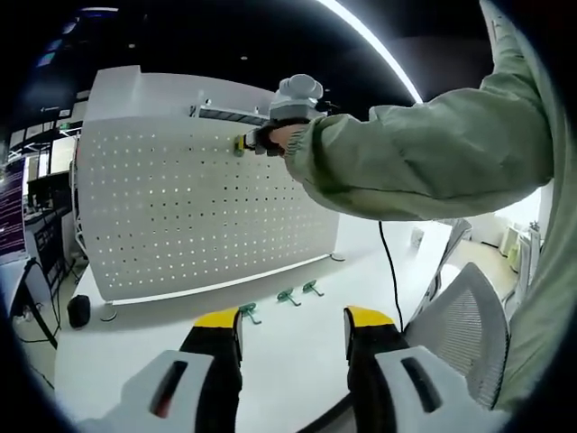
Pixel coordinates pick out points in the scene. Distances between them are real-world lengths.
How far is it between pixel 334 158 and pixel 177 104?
9.534 feet

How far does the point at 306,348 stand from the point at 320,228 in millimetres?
380

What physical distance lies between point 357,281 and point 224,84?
3.178m

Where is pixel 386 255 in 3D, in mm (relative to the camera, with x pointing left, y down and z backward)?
(-369, 138, -671)

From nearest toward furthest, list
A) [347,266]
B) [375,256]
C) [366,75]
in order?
[347,266], [375,256], [366,75]

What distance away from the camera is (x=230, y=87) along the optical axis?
237.8cm

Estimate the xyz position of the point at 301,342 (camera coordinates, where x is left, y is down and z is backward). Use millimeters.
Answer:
(-17, 206, -276)

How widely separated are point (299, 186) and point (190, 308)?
390 millimetres

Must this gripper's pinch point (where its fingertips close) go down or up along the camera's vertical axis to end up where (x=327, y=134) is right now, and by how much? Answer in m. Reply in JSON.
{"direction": "up", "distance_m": 0.135}

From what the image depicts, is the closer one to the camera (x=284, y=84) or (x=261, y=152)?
(x=284, y=84)

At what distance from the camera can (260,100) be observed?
108.86 inches

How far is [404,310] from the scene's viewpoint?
35.0 cm

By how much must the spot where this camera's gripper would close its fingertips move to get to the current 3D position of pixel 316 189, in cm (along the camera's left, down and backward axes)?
(-2.8, -8.1, -6.8)

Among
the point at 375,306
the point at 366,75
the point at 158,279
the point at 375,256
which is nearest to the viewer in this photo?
the point at 158,279

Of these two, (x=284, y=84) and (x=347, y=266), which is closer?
(x=284, y=84)

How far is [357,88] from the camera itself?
2766 millimetres

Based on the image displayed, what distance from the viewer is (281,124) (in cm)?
24.2

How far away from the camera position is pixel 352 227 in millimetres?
1052

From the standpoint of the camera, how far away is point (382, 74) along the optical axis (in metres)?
2.169

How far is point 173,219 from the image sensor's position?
31.5 centimetres

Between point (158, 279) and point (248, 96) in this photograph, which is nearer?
point (158, 279)

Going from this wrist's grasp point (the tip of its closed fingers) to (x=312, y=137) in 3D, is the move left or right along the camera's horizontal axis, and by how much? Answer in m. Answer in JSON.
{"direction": "right", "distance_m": 0.024}

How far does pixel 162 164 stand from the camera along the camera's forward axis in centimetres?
27.7

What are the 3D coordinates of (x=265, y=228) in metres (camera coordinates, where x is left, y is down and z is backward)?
(0.062, 0.020, -0.457)

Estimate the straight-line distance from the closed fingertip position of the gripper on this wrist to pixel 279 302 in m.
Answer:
0.288

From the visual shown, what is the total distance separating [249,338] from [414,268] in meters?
0.584

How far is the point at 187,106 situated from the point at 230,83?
808 millimetres
